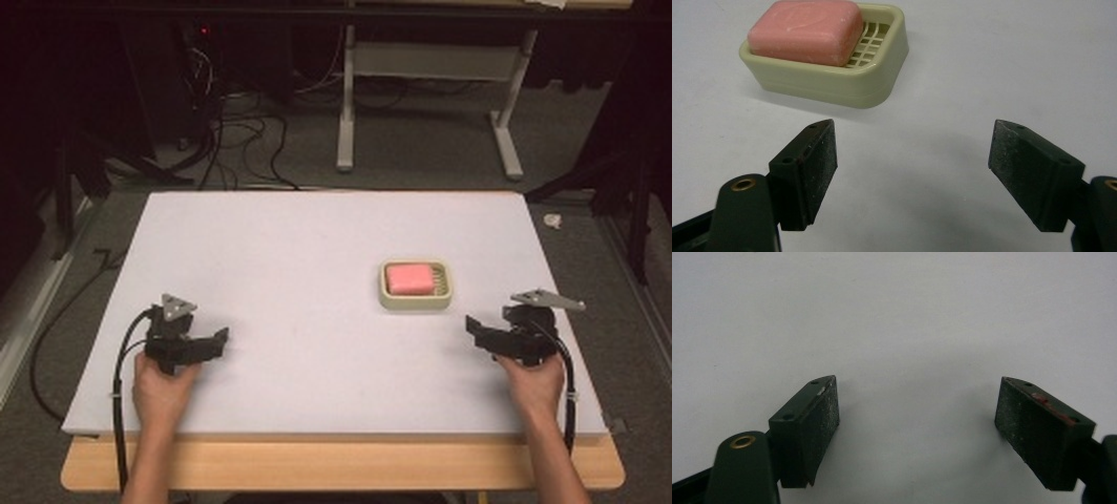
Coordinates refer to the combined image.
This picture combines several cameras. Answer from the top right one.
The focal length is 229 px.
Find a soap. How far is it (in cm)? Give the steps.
Position in the image: (804, 32)
Opposite edges: (749, 33), (860, 33)
Span in pixels = 860 - 749 = 111 px
Physical span ≈ 8.2 cm
Distance from the camera = focal length × physical span / span in pixels = 229 × 8.2 / 111 = 16.9 cm
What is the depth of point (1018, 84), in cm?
16.7
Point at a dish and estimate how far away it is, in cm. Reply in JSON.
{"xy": [882, 68], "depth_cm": 15.5}
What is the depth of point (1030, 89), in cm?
16.3
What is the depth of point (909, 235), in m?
0.120
